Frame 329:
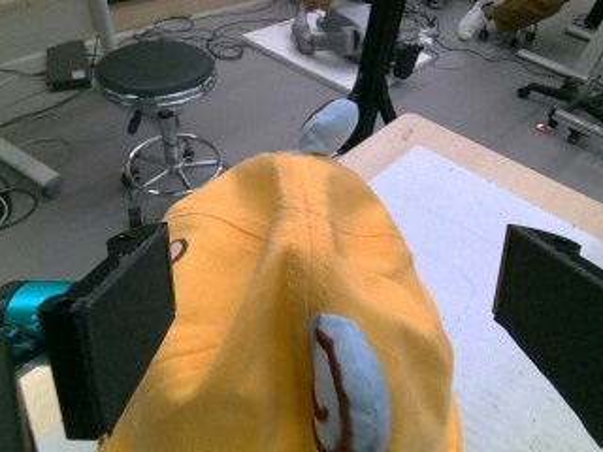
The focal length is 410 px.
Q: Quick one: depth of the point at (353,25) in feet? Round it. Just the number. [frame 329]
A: 7
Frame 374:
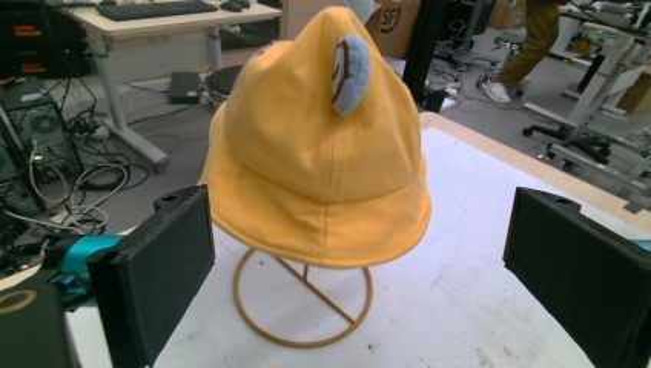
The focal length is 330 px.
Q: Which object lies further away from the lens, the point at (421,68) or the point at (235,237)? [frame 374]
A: point at (421,68)
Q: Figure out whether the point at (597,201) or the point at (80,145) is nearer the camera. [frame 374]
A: point at (597,201)
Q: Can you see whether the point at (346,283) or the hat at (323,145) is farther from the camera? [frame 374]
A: point at (346,283)
